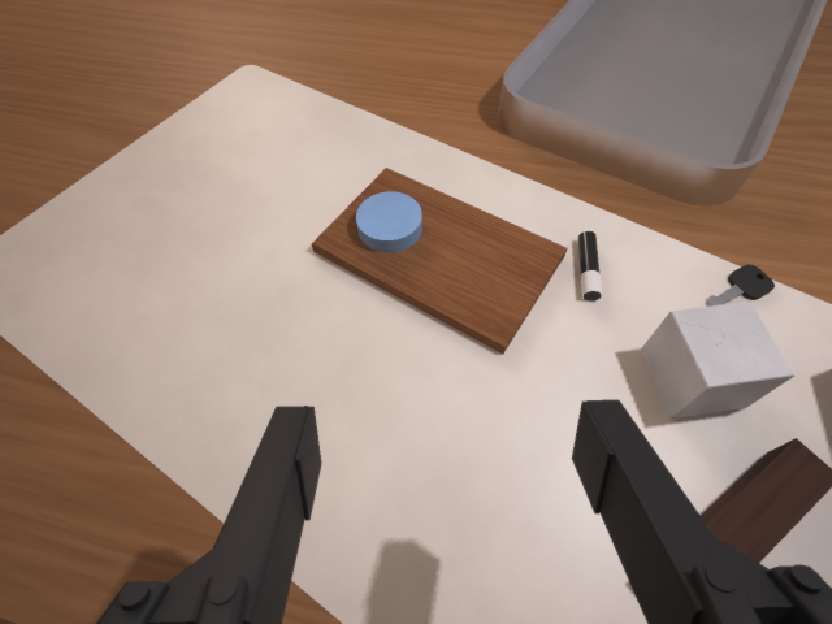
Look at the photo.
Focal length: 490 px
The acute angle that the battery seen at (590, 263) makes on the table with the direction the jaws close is 82 deg.
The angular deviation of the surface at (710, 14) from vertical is 90 deg.
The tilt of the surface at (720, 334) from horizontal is 0 deg.
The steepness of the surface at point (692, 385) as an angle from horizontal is 90 deg.
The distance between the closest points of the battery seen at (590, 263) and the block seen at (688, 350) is 34 millimetres.
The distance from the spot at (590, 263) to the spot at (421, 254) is 97 millimetres.
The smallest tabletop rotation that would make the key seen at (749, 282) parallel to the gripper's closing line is 26 deg.
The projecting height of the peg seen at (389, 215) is 11 millimetres.
